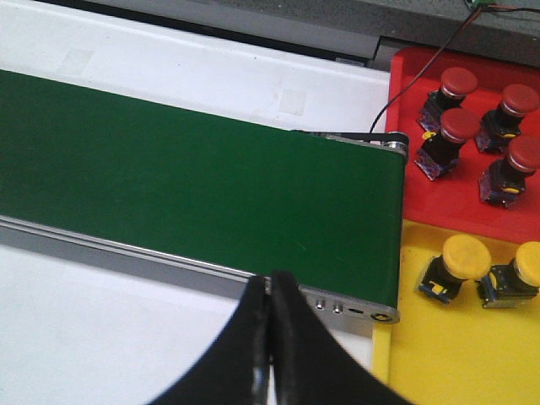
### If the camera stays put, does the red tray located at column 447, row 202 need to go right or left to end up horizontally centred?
left

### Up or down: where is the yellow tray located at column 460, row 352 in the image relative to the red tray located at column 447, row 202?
down

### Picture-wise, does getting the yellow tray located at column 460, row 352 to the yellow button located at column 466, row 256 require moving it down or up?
up

